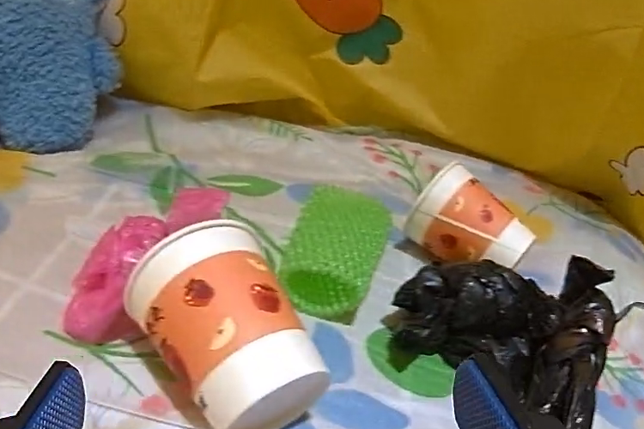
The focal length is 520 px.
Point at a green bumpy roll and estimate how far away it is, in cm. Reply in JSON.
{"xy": [334, 250], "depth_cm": 30.3}
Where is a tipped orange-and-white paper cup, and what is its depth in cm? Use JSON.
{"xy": [229, 323], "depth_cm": 20.2}
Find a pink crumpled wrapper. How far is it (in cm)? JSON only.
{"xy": [113, 275], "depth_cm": 23.2}
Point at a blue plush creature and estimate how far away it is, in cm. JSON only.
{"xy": [10, 52], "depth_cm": 35.0}
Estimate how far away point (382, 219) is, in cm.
35.6
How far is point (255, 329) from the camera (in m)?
0.201
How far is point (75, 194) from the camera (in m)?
0.344
